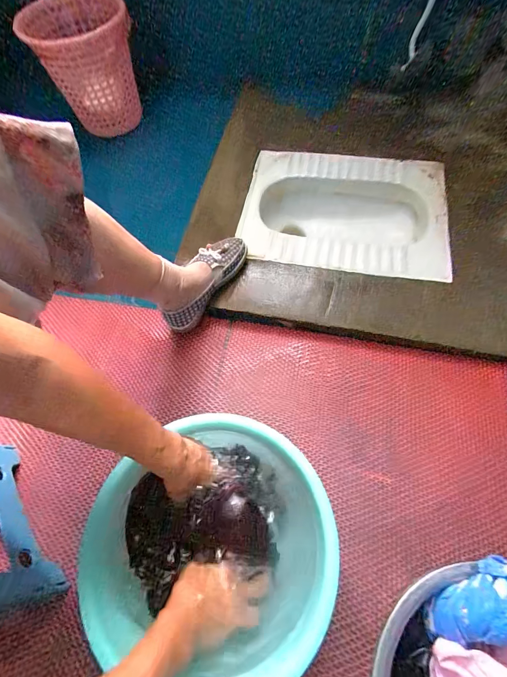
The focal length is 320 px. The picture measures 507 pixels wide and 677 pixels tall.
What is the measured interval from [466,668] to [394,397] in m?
0.364

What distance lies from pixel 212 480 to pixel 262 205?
73.8 centimetres

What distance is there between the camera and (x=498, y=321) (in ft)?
2.069

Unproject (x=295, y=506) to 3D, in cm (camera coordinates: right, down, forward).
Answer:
(6.1, 24.3, 46.2)

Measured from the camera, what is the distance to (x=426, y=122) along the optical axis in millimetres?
733

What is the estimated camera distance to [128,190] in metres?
0.577

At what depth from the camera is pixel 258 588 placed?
431 mm

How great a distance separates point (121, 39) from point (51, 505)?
0.690 meters

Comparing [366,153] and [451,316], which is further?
[366,153]

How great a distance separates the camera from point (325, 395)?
2.083 ft

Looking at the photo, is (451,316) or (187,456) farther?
(451,316)

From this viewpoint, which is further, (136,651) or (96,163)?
(96,163)

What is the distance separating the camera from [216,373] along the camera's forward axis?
0.674 meters

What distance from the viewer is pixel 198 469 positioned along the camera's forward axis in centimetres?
44.6

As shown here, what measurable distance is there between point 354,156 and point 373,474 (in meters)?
0.779

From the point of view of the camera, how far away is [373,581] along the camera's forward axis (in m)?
0.488

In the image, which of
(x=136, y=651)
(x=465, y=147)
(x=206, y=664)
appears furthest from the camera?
(x=465, y=147)

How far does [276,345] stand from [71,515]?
49.3 centimetres

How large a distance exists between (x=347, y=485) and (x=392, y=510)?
78mm

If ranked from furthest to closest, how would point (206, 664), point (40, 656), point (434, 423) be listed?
point (434, 423) > point (40, 656) > point (206, 664)

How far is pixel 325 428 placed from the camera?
607 millimetres

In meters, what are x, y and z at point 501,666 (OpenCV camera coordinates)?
(0.279, 0.368, 0.359)

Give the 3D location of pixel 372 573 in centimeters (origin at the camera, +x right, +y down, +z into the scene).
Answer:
(18.4, 36.3, 49.3)
